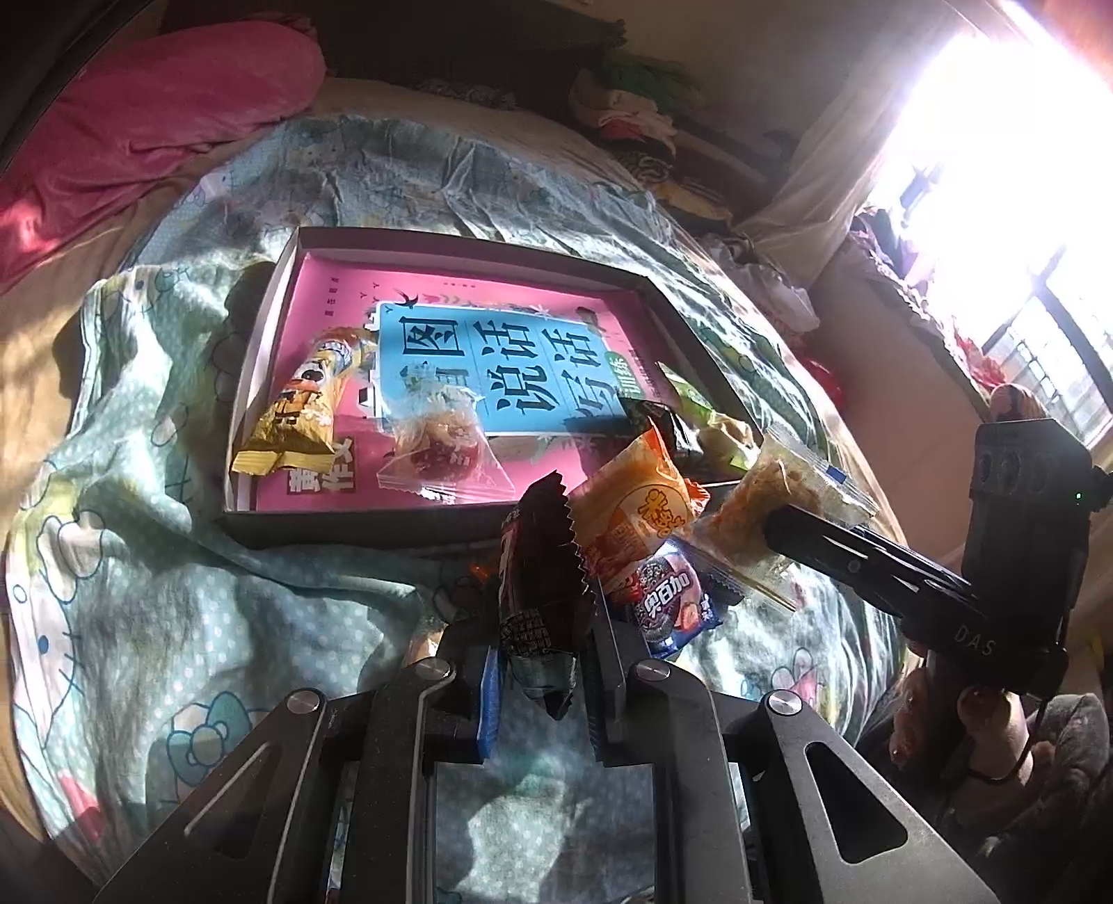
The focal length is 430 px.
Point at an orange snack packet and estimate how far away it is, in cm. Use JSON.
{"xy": [635, 500], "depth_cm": 16.0}
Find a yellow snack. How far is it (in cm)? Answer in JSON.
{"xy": [291, 434], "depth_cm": 13.5}
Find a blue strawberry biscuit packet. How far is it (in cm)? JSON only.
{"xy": [666, 597], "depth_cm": 19.1}
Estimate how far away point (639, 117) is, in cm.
118.4
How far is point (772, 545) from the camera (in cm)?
14.9
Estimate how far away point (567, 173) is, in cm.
69.6
